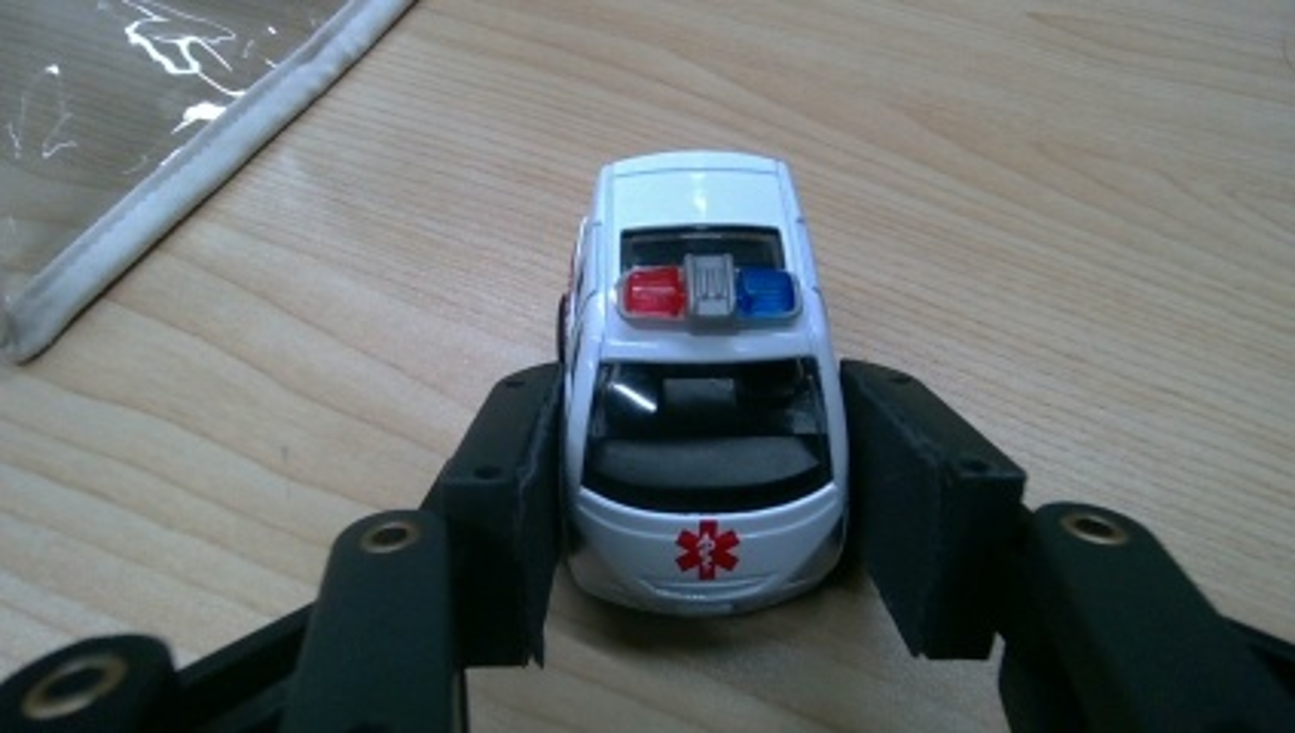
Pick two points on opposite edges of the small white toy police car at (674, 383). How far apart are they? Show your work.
Physical size ≈ 3.4 cm
Edge pixels: (567, 386), (838, 380)
Apparent size = √((838 − 567)² + (386 − 380)²) = 271 px
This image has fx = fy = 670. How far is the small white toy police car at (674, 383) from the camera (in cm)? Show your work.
Depth = focal length × physical size ÷ apparent size = 670 × 3.4 ÷ 271 = 8.4 cm
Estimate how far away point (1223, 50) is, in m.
0.173
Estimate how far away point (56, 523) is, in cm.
10.8
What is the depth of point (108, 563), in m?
0.105
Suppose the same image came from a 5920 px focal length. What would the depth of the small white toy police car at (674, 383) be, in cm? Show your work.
Depth = focal length × physical size ÷ apparent size = 5920 × 3.4 ÷ 271 = 74.3 cm
